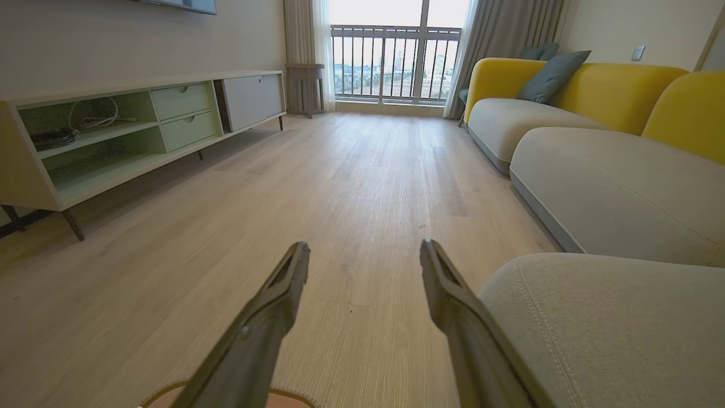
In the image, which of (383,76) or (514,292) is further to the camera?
(383,76)

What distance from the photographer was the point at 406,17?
3.56 metres

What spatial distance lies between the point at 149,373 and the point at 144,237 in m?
0.66

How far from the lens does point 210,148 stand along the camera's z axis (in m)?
2.17

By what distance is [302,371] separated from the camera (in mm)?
632

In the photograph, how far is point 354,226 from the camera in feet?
3.94

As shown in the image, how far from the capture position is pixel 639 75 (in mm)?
1434

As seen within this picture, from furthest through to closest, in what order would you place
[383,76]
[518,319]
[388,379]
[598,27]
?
[383,76], [598,27], [388,379], [518,319]

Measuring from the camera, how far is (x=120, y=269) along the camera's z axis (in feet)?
3.04

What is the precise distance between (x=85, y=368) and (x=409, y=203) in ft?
4.07

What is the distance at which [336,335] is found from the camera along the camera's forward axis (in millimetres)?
719

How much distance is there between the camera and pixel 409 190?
154.5cm

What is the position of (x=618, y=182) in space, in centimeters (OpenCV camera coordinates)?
(73.5, -5.9, 77.8)

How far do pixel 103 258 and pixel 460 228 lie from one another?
1.37m

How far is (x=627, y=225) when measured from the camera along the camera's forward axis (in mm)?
708

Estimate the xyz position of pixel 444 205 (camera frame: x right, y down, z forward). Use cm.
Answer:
(41.3, 1.3, 138.5)

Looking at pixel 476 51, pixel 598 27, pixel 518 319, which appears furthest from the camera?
pixel 476 51

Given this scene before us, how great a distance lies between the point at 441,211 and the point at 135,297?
120.0cm

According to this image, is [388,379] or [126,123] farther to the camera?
[126,123]

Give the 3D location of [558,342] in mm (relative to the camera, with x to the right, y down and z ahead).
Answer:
(222, 158, 310)

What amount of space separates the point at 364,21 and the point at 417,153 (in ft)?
8.22

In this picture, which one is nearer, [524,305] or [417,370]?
[524,305]

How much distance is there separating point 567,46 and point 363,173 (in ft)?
9.02
